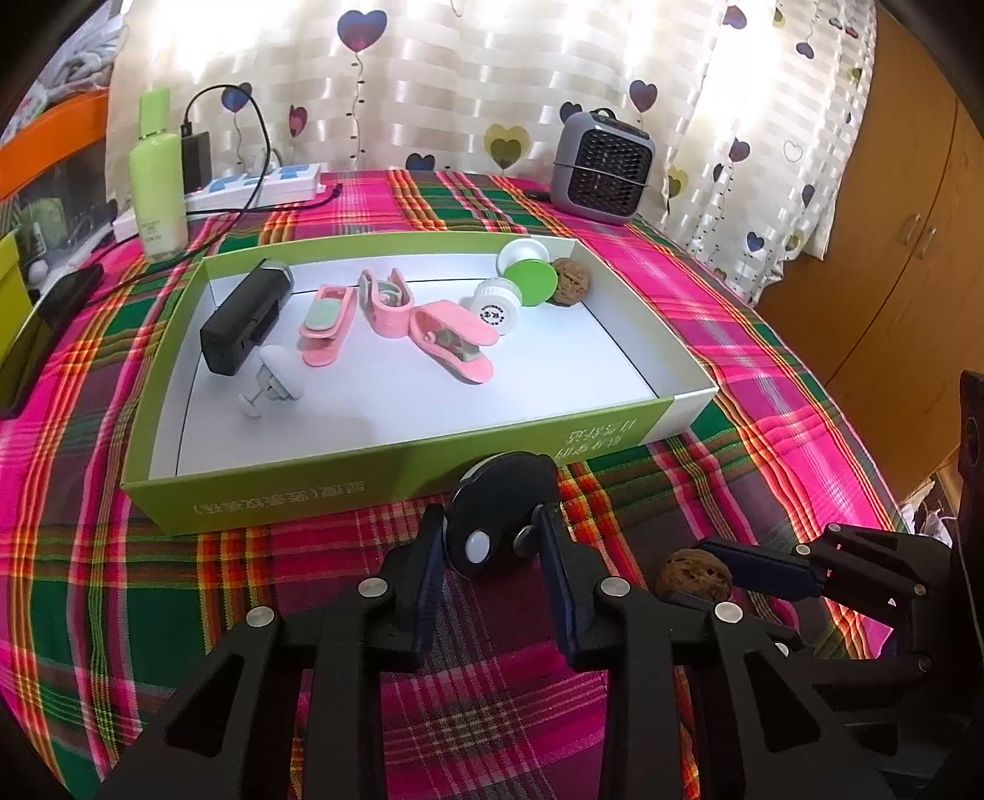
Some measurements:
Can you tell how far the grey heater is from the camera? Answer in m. 0.343
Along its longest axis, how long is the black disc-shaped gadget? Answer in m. 0.042
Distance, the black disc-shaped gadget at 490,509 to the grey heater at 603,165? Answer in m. 0.408
